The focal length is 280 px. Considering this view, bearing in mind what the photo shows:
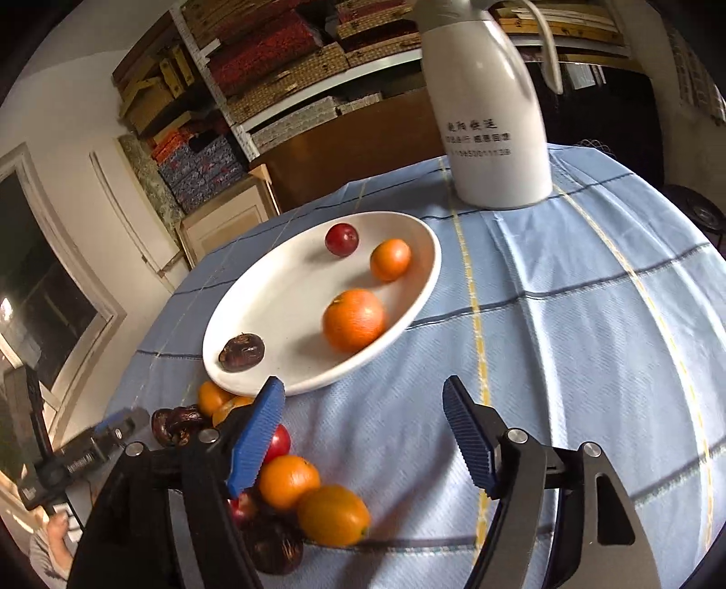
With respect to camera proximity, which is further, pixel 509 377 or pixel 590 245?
pixel 590 245

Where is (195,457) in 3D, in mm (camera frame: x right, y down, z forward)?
(-49, 43, 61)

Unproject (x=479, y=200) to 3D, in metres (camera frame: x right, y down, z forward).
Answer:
(0.143, -0.134, 0.308)

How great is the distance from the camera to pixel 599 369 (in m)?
0.128

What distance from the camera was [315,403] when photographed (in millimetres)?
202

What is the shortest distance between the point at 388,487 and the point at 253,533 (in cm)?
8.8

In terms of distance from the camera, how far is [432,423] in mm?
157

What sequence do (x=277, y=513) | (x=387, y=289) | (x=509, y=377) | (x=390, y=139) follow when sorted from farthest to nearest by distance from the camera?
(x=390, y=139) → (x=387, y=289) → (x=509, y=377) → (x=277, y=513)

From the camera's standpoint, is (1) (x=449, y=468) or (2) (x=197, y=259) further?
(2) (x=197, y=259)

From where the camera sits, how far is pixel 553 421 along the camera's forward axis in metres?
0.124

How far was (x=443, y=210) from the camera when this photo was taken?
339 millimetres

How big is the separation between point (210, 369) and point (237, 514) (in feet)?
0.441

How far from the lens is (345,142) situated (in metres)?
0.966

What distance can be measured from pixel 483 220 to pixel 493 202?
0.103ft

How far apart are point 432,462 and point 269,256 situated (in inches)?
12.51

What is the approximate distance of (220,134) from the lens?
41.13 inches

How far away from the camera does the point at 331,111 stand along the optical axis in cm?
93.6

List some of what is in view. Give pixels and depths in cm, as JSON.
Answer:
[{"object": "red fruit", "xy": [341, 239], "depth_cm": 31.1}, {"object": "white plate", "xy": [254, 326], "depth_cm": 29.9}, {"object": "white jug", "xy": [495, 127], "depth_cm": 22.8}, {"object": "blue checked tablecloth", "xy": [567, 345], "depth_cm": 15.1}]
